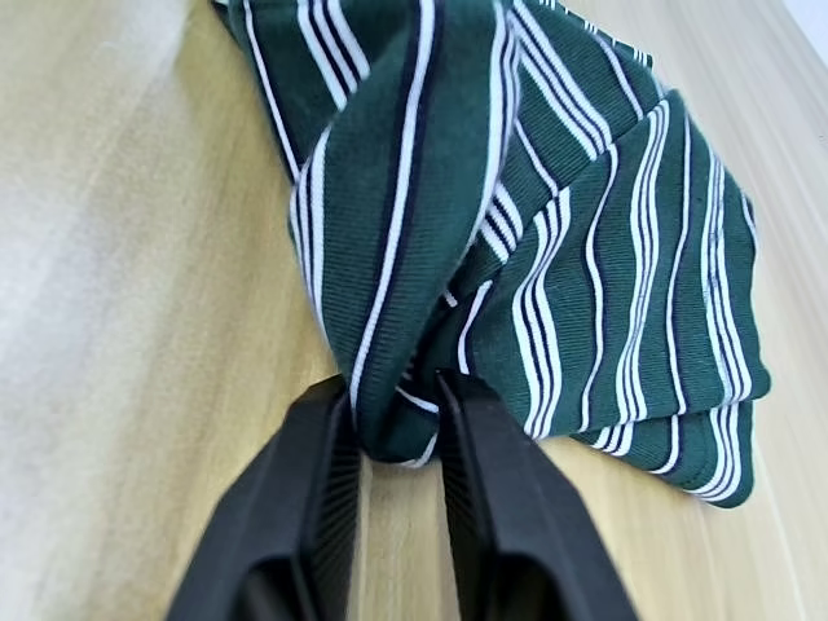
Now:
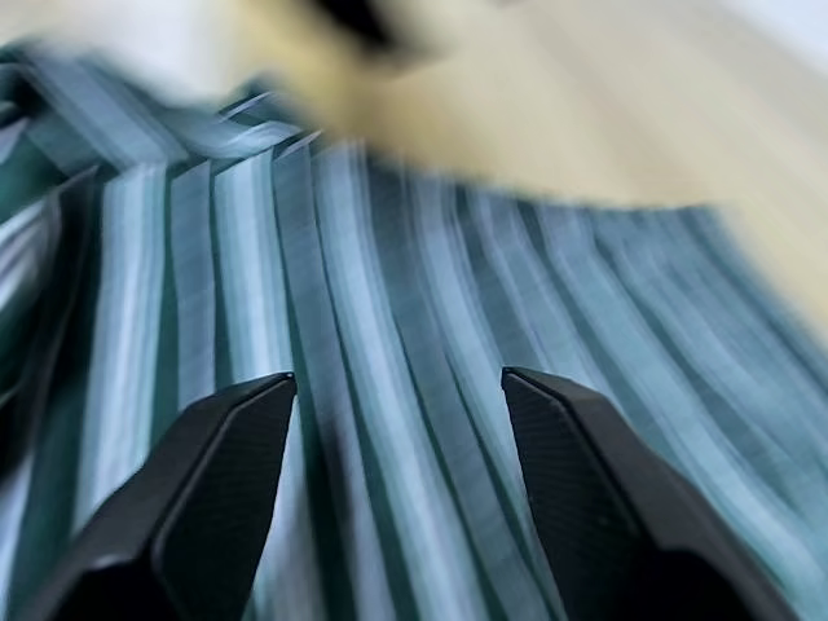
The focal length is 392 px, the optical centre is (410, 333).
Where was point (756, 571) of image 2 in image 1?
on the gripper
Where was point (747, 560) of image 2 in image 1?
on the gripper
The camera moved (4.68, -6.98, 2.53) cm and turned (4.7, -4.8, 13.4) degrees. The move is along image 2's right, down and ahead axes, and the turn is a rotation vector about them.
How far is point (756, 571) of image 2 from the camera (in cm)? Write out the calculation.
In image 1: it moves with the camera, so can't triangulate
Estimated depth ~ 4.9 cm
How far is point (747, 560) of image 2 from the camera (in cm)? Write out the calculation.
In image 1: it moves with the camera, so can't triangulate
Estimated depth ~ 5.0 cm
